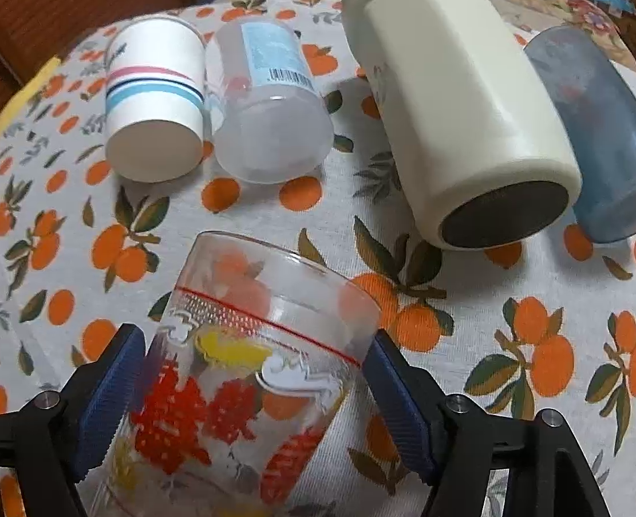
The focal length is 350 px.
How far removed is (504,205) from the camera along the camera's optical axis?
10.9 centimetres

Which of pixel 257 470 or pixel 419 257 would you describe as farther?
pixel 419 257

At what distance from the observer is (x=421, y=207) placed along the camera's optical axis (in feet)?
0.394

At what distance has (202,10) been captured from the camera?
0.283 meters

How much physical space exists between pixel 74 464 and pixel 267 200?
141 millimetres

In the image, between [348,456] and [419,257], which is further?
[419,257]

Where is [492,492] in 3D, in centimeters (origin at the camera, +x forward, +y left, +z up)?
(10.5, -7.4, -9.2)

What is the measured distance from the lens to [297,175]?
17.1cm

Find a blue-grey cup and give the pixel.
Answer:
(607, 133)

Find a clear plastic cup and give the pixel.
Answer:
[264, 110]

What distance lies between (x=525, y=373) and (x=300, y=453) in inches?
3.87

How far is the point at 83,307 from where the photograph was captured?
0.497ft

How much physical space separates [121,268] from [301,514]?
0.143 m

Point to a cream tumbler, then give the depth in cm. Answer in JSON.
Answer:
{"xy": [453, 87], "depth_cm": 10.2}

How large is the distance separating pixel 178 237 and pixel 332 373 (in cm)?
11.1

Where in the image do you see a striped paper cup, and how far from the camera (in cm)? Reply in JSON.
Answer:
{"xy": [155, 104], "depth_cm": 13.9}

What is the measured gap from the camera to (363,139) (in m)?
0.182

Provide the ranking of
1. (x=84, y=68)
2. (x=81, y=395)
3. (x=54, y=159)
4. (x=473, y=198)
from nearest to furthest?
(x=81, y=395) → (x=473, y=198) → (x=54, y=159) → (x=84, y=68)

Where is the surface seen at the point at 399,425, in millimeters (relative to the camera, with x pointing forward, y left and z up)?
(88, -24, -45)

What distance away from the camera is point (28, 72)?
50.4 centimetres

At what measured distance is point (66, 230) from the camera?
0.174 meters
